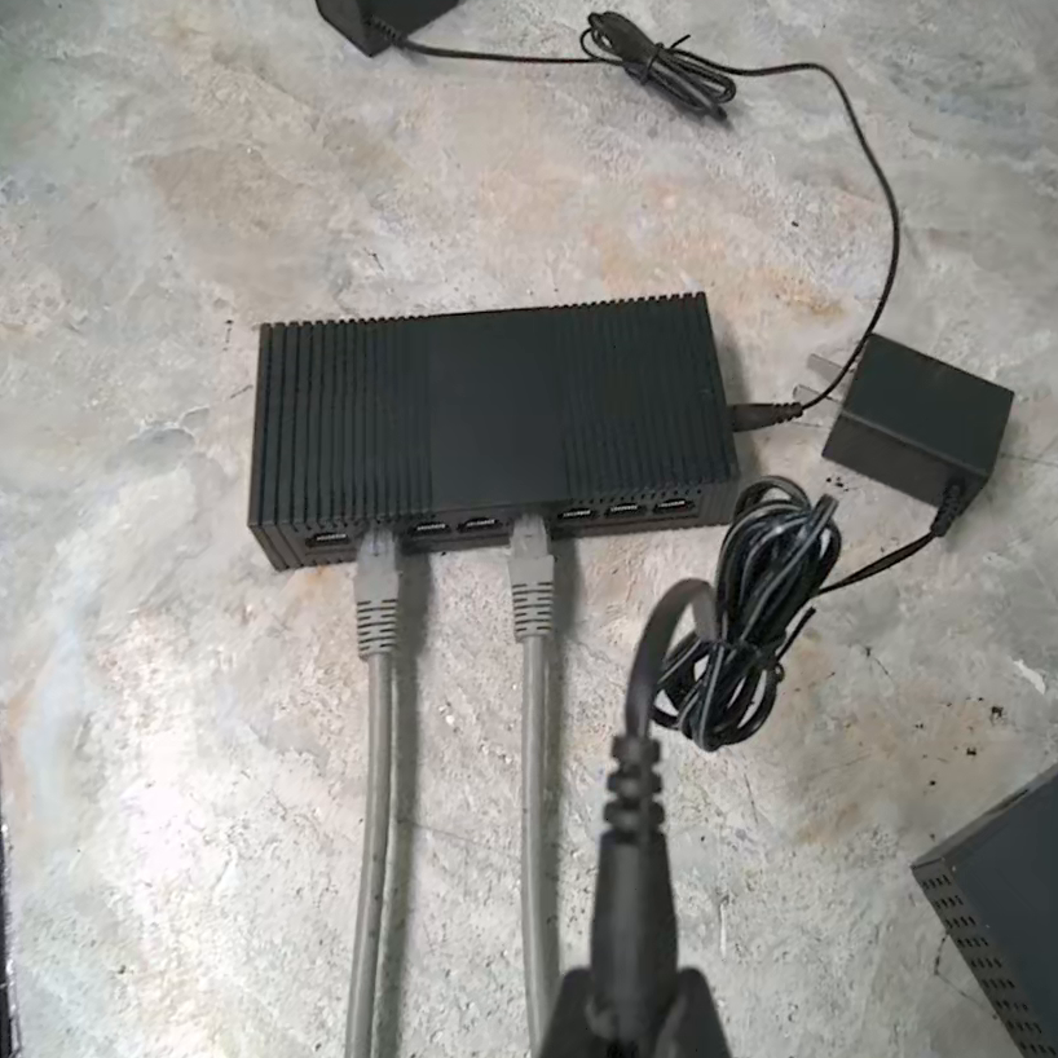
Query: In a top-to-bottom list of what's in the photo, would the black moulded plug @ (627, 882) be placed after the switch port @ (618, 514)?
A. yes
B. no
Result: A
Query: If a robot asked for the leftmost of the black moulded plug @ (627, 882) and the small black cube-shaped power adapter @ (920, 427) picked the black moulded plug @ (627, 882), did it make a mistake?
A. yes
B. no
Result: B
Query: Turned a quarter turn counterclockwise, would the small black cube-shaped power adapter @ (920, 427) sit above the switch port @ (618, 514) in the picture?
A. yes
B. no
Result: A
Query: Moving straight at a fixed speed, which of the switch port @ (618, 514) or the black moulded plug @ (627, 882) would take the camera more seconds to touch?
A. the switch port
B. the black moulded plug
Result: A
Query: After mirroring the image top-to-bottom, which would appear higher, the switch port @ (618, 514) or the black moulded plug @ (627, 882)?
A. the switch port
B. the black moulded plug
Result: B
